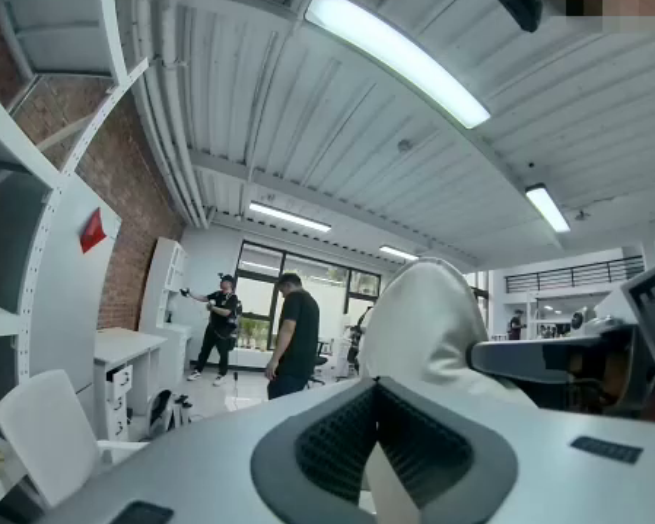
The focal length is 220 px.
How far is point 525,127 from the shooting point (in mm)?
1178

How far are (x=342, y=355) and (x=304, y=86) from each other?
4.049m

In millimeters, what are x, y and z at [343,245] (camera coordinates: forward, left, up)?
(4790, -340, 353)

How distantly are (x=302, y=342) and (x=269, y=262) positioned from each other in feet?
10.617

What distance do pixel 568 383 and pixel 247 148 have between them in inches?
109.47

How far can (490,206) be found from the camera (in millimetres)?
2296

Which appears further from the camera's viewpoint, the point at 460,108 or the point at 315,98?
the point at 315,98

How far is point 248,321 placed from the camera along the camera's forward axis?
4.145 metres

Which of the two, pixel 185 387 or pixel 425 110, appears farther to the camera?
pixel 185 387

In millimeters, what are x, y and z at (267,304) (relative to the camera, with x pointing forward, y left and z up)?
(4361, 1198, -825)

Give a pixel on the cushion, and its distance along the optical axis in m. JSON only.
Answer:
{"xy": [422, 323], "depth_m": 0.187}

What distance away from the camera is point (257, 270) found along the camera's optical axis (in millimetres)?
4415

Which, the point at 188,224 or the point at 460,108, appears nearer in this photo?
the point at 460,108

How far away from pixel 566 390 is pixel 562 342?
3.9cm

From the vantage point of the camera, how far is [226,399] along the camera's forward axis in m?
2.372

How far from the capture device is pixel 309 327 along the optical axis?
158.5 cm

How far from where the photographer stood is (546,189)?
129.5cm

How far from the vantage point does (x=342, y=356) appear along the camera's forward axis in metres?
3.991
